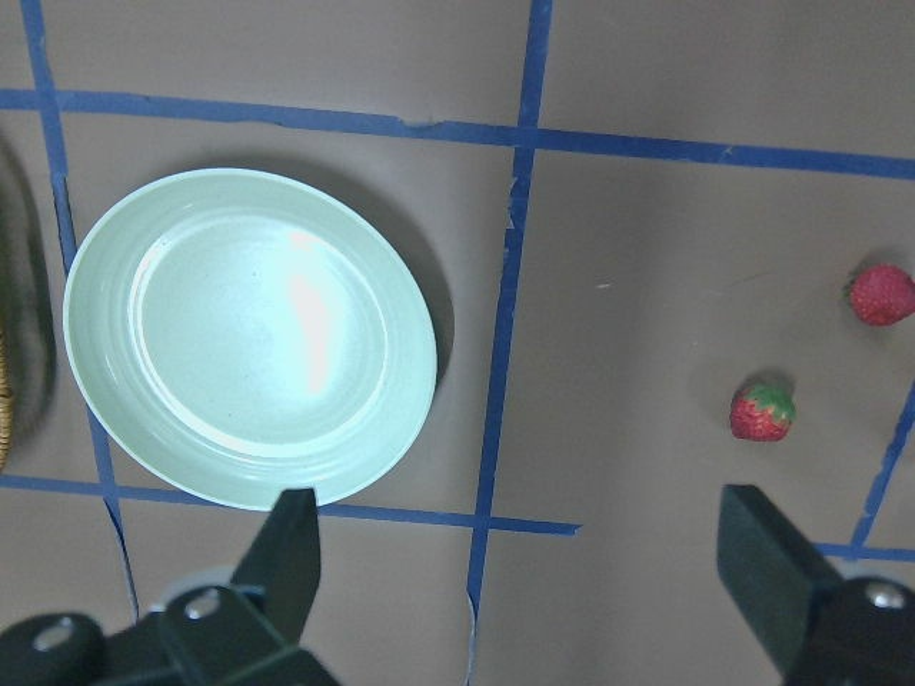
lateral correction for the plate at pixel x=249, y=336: left
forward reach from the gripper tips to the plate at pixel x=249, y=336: 8.3 inches
